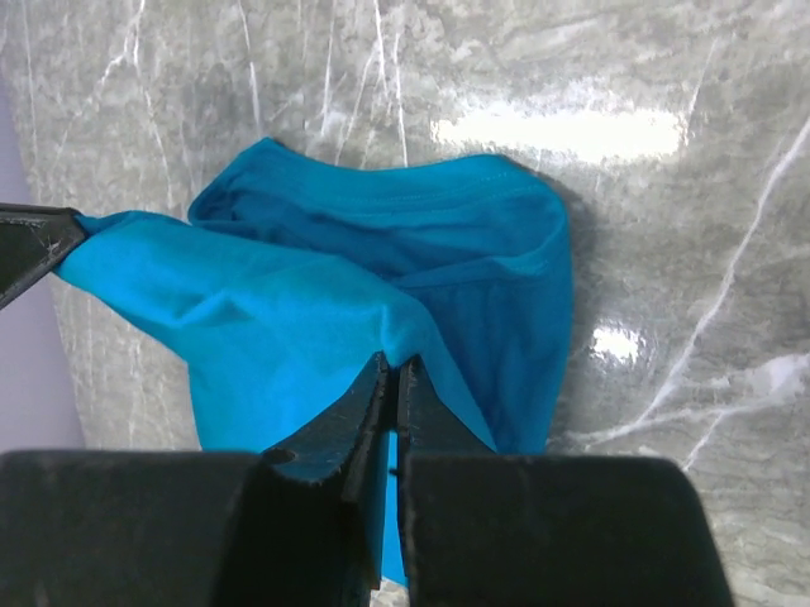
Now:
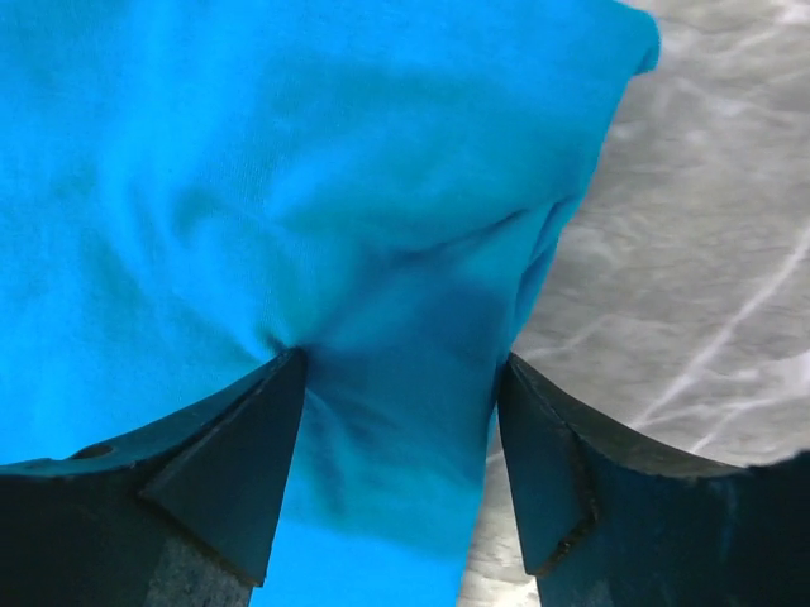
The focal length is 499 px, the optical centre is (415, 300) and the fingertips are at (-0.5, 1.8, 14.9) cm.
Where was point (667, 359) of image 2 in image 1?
[650, 368]
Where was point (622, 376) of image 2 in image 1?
[620, 381]
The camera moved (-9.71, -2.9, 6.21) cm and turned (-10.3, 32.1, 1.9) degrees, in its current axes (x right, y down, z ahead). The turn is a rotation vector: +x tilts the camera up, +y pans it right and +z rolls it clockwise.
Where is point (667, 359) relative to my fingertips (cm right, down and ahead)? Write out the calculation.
Match in image 1: (650, 368)
Lens distortion: small
With the camera's turn undone = (650, 368) rotated by (10.3, -32.1, -1.9) degrees = (354, 271)
Parallax in x = 354 − 667 = -313 px
Pixels from centre = 354 − 415 = -61 px
Depth = (focal length × move right − pixels from centre × move ahead) / parallax = (499 × (-9.71) − (-61) × 6.21) / (-313) = (-4845.29 − (-378.81)) / (-313) = -4466.48 / (-313) = 14.3 cm
Right of the camera = (x − centre x) × depth / focal length = (667 − 415) × 14.3 / 499 = 7.2 cm
Down from the camera = (y − centre y) × depth / focal length = (359 − 300) × 14.3 / 499 = 1.7 cm
Offset = (right, down, depth) − fingertips = (7.2, 1.7, 14.3) − (-0.5, 1.8, 14.9) = (7.7, -0.1, -0.6) cm
Would closing now pinch that exact spot? no
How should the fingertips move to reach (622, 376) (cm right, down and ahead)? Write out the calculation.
Match in image 1: (620, 381)
Lens distortion: small
With the camera's turn undone = (620, 381) rotated by (10.3, -32.1, -1.9) degrees = (329, 284)
Parallax in x = 329 − 622 = -293 px
Pixels from centre = 329 − 415 = -86 px
Depth = (focal length × move right − pixels from centre × move ahead) / parallax = (499 × (-9.71) − (-86) × 6.21) / (-293) = (-4845.29 − (-534.06)) / (-293) = -4311.23 / (-293) = 14.7 cm
Right of the camera = (x − centre x) × depth / focal length = (622 − 415) × 14.7 / 499 = 6.1 cm
Down from the camera = (y − centre y) × depth / focal length = (376 − 300) × 14.7 / 499 = 2.2 cm
Offset = (right, down, depth) − fingertips = (6.1, 2.2, 14.7) − (-0.5, 1.8, 14.9) = (6.6, 0.4, -0.2) cm
Would closing now pinch that exact spot? no
